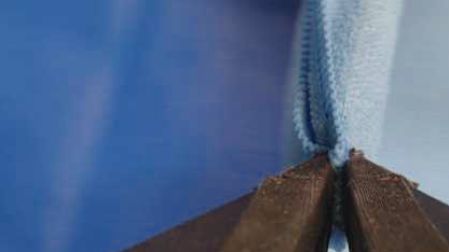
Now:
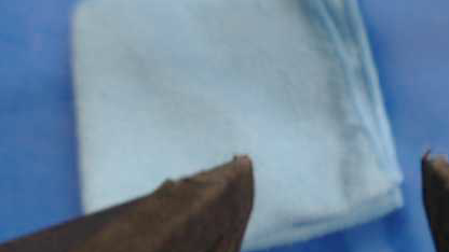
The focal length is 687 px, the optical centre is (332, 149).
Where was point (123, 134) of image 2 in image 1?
out of view
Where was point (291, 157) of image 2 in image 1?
out of view
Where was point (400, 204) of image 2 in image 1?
out of view
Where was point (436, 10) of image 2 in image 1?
out of view
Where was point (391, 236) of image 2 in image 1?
out of view
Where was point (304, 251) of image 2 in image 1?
out of view
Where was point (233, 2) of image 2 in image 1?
out of view
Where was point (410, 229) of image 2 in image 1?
out of view
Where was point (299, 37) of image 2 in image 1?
out of view
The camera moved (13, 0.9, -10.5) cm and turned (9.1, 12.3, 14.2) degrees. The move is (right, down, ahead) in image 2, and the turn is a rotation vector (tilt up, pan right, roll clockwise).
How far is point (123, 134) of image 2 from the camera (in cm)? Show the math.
Match in image 1: out of view, so can't triangulate
Estimated depth: about 33.3 cm
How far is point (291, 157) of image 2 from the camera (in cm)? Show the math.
Match in image 1: out of view, so can't triangulate
Estimated depth: about 32.1 cm
